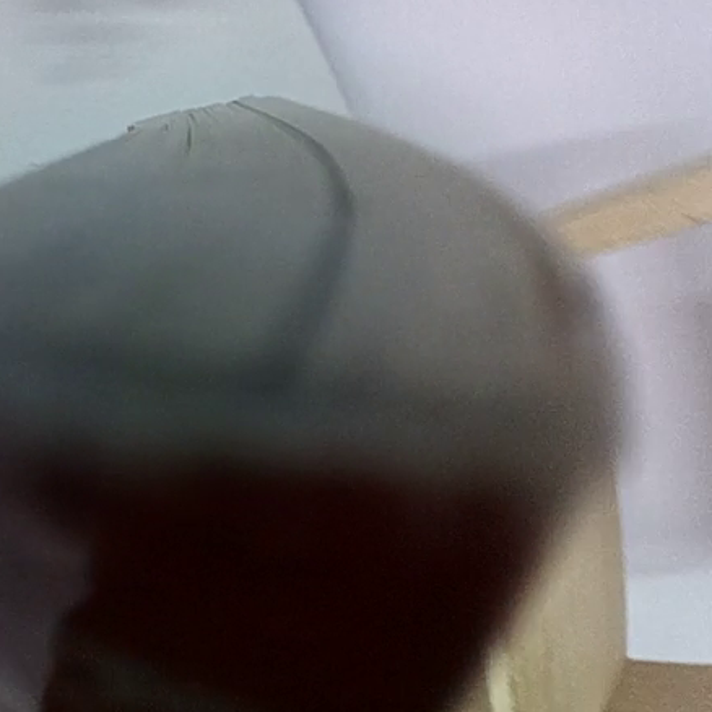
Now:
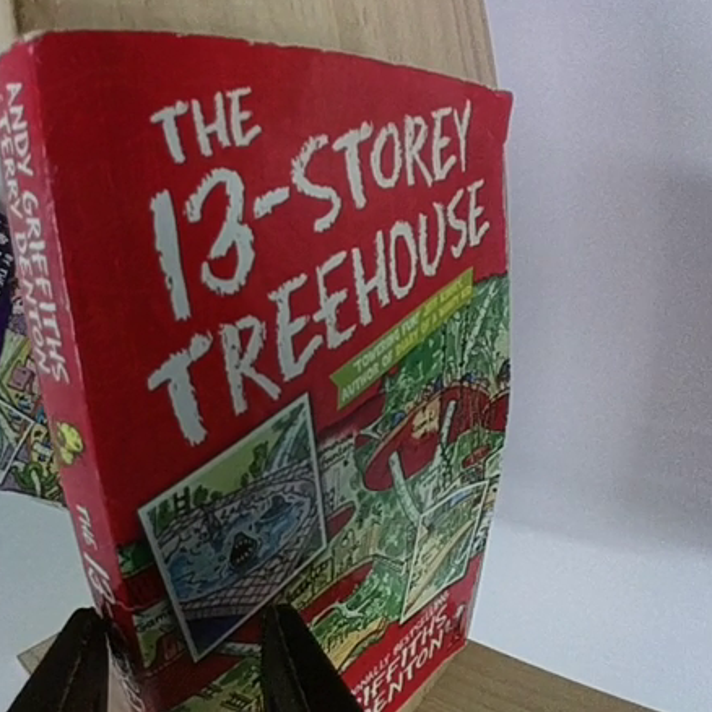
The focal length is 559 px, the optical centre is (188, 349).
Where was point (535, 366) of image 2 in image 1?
[636, 458]
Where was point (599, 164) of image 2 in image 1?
[651, 309]
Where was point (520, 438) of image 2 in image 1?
[637, 511]
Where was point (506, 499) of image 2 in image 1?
[636, 558]
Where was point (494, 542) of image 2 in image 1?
[635, 592]
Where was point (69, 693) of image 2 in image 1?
on the gripper
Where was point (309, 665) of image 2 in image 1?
on the gripper
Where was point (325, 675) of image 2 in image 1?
on the gripper
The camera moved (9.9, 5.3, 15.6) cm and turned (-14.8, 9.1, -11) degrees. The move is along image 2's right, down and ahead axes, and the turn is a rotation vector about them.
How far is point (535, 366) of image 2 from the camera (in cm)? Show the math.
Same point in image 1: (636, 458)
Lens distortion: too large to triangulate
Estimated depth ≈ 36.2 cm
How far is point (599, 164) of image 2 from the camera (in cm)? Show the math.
Same point in image 1: (651, 309)
Lens distortion: too large to triangulate
Estimated depth ≈ 28.1 cm
